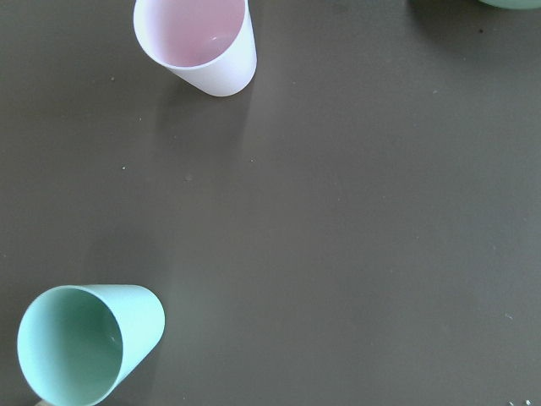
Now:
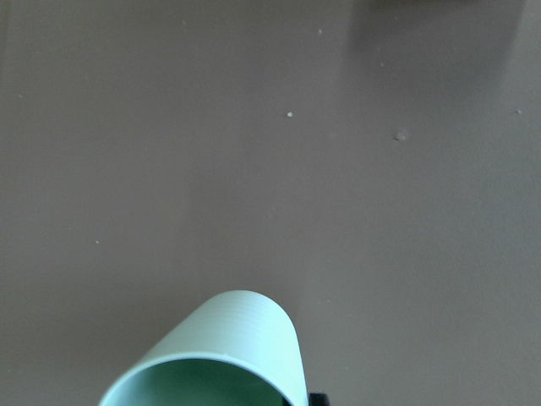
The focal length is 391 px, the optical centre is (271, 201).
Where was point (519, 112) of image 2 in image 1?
[252, 161]
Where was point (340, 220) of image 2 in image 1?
[154, 232]
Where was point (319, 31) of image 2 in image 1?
[140, 118]
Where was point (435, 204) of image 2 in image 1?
[209, 218]
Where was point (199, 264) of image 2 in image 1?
[68, 267]
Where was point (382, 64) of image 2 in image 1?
[175, 136]
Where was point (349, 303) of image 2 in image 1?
[161, 286]
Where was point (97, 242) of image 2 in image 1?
[4, 256]
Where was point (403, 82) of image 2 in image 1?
[187, 146]
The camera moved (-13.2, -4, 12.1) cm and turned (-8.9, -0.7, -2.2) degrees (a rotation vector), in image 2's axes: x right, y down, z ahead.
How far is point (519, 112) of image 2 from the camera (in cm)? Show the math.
In image 1: (252, 161)
Lens distortion: small
Without the rotation = (252, 161) rotated by (8.9, 0.7, 2.2) degrees = (259, 98)
Parallax in x = 259 - 519 = -260 px
Pixels from centre = 259 - 271 = -12 px
Depth = (focal length · move right - pixels from centre · move ahead) / parallax = (391 · (-13.2) - (-12) · 12.1) / (-260) = (-5161.2 - (-145.2)) / (-260) = -5016 / (-260) = 19.3 cm
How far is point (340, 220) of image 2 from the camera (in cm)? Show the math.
In image 1: (154, 232)
Lens distortion: small
Without the rotation = (154, 232) rotated by (8.9, 0.7, 2.2) degrees = (159, 167)
Parallax in x = 159 - 340 = -181 px
Pixels from centre = 159 - 271 = -112 px
Depth = (focal length · move right - pixels from centre · move ahead) / parallax = (391 · (-13.2) - (-112) · 12.1) / (-181) = (-5161.2 - (-1355.2)) / (-181) = -3806 / (-181) = 21.0 cm
